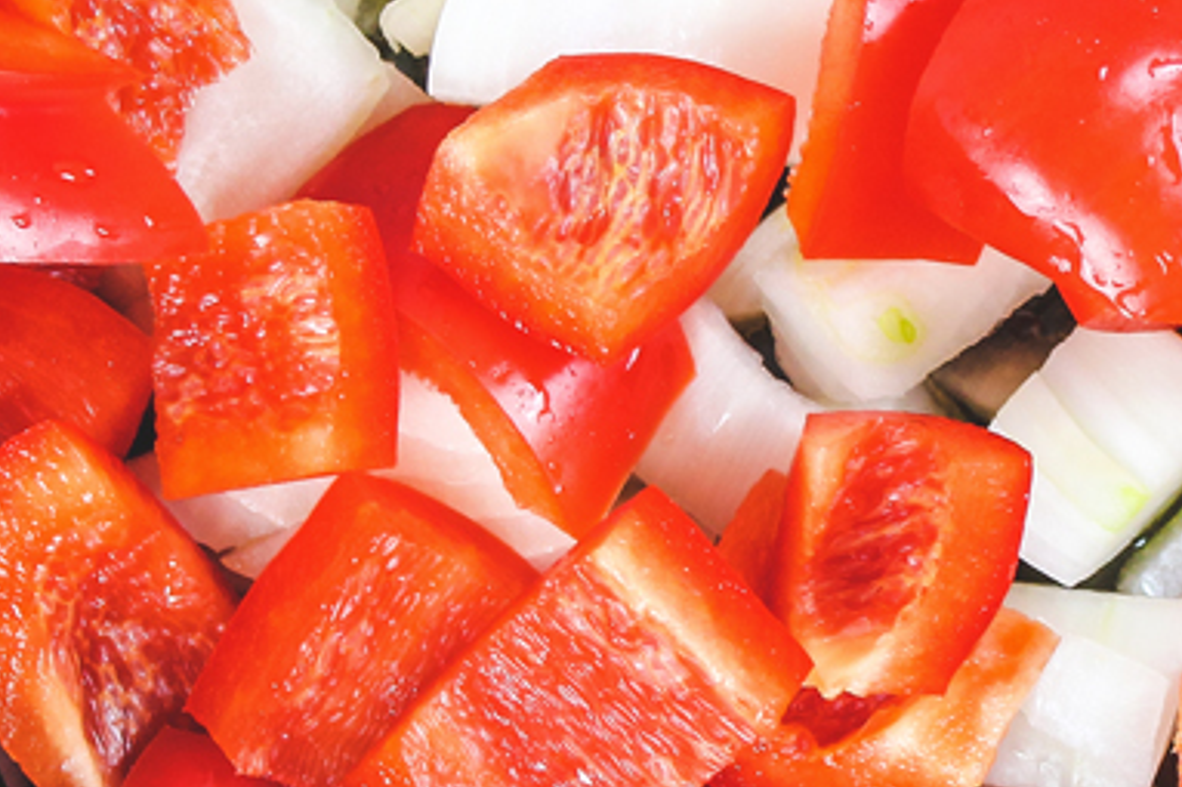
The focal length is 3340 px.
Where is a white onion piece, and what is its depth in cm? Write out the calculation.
Position in the image: (621, 20)
Opposite edges: (439, 23), (828, 13)
Apparent span = √((828 - 439)² + (23 - 13)²) = 389 px
Actual span ≈ 3.1 cm
Distance from the camera = focal length × actual span / apparent span = 3340 × 3.1 / 389 = 26.6 cm
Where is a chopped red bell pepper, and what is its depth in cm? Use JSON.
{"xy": [569, 745], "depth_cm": 24.9}
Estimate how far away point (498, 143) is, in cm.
25.6
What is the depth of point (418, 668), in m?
0.26
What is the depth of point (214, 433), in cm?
25.6
